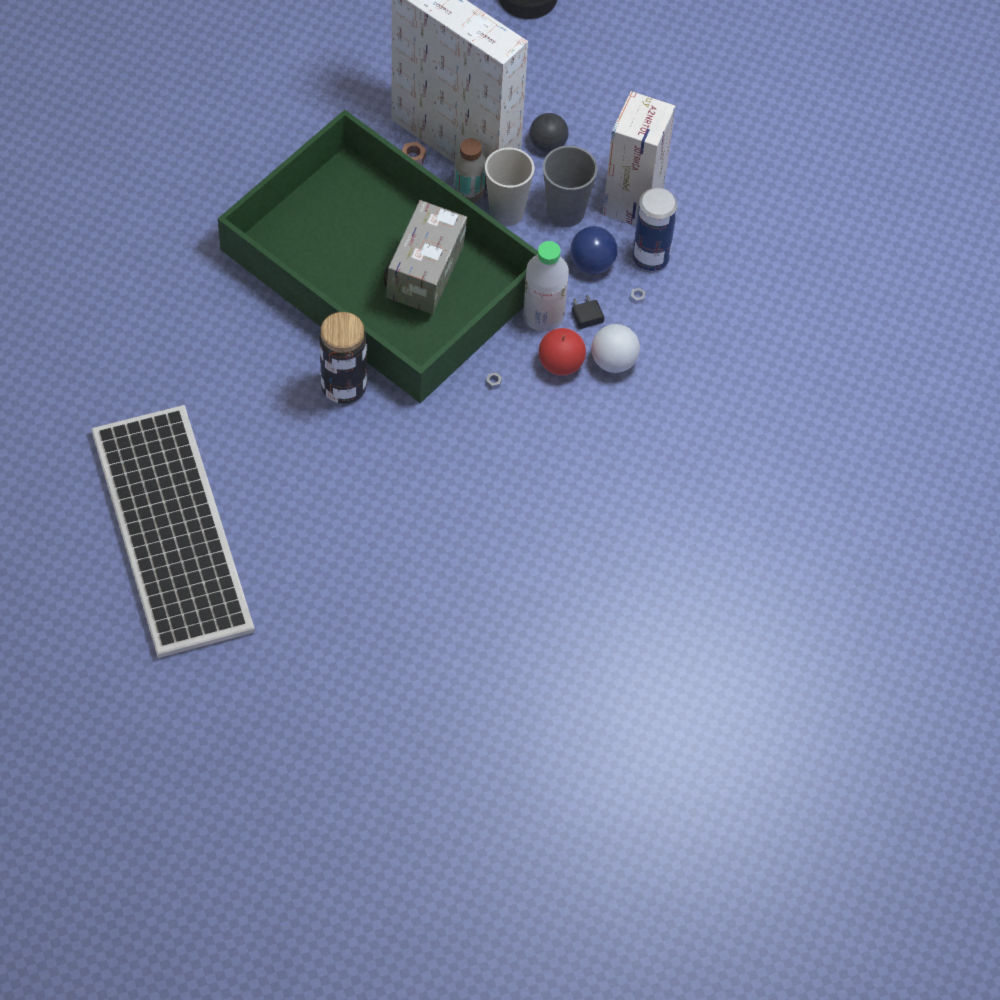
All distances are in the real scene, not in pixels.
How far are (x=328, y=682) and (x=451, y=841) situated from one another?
0.892 ft

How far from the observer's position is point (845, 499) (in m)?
3.75

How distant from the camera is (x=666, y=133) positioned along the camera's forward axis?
383.3 centimetres

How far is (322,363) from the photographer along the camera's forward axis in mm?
3732

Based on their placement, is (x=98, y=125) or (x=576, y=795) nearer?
(x=576, y=795)

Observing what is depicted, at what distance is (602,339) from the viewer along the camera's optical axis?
3.79 m

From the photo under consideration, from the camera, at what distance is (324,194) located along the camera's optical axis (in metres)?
3.97

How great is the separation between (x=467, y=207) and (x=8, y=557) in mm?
806

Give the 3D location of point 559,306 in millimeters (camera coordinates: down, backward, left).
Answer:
(-267, -3826, -82)

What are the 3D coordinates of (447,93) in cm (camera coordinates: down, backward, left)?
(-56.9, -388.6, 7.4)

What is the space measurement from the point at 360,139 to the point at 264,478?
1.815 feet

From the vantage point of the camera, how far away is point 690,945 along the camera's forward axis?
342.0 cm

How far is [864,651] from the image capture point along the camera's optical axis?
3.63 m

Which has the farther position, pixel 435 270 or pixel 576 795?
pixel 435 270

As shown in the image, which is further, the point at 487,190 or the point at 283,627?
the point at 487,190

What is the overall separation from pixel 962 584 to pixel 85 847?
119.8 centimetres

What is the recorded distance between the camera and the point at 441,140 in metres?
3.99
